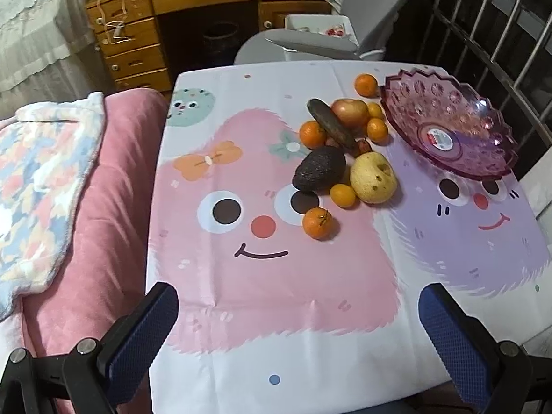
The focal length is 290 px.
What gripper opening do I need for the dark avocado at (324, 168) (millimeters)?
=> 73
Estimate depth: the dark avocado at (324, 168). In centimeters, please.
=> 38.6
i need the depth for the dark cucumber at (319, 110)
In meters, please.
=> 0.431
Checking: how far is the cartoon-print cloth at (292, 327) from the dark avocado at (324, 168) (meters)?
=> 0.210
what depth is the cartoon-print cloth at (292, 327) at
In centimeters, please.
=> 32.7
